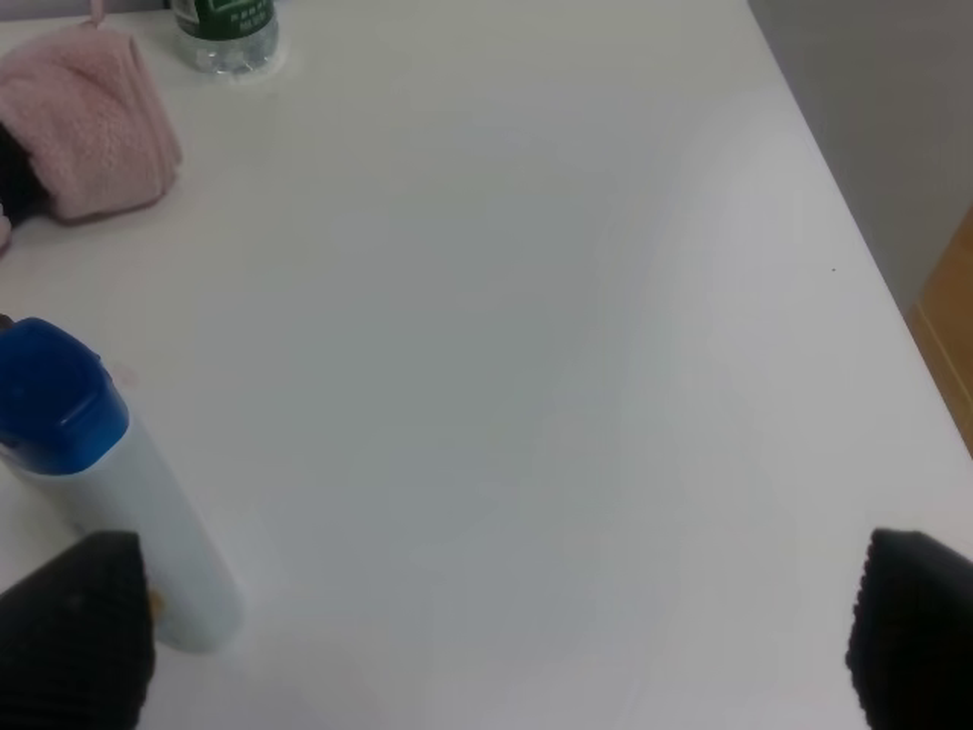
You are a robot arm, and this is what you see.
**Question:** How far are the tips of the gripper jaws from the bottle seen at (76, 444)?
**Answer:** About 15.6 cm straight-line.

